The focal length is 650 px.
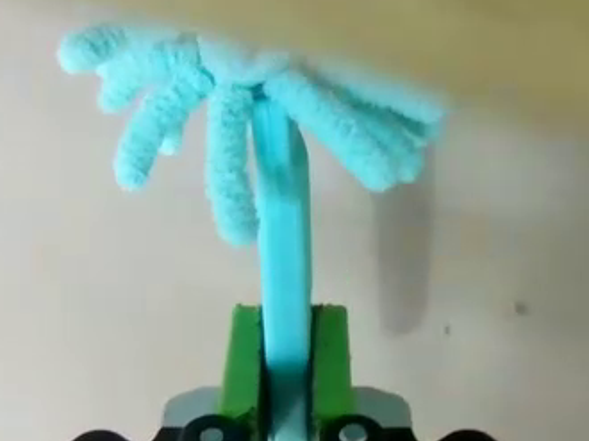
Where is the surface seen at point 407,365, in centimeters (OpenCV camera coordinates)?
(4.1, 5.3, 23.1)

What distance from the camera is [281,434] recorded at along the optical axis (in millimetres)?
130

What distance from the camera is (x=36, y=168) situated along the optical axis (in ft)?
0.83

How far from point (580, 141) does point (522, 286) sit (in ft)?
0.17

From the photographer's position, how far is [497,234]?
19.5 cm

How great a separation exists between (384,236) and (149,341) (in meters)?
0.12

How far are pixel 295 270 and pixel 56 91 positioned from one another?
0.519ft

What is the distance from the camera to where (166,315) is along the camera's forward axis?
10.40 inches

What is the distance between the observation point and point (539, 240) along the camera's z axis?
0.19m

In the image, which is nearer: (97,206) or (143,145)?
(143,145)

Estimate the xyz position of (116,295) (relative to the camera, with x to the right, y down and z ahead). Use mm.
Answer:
(-76, 33, 270)

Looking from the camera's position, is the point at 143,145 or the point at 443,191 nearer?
the point at 143,145

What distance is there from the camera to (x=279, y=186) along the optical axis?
0.11 metres

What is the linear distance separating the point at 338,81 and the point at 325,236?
0.12 meters

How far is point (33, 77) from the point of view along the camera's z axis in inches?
9.18

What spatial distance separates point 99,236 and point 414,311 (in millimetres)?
130

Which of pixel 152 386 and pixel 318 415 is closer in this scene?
pixel 318 415

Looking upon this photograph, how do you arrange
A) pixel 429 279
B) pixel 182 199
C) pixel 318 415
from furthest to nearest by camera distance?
1. pixel 182 199
2. pixel 429 279
3. pixel 318 415

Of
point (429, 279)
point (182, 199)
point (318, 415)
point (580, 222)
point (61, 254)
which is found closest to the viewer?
point (318, 415)

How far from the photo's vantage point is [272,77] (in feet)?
0.33

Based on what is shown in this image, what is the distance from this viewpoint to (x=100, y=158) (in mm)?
237

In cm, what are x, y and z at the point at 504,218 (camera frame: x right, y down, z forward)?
(6.4, 0.0, 19.2)

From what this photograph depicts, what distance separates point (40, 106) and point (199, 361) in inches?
4.89
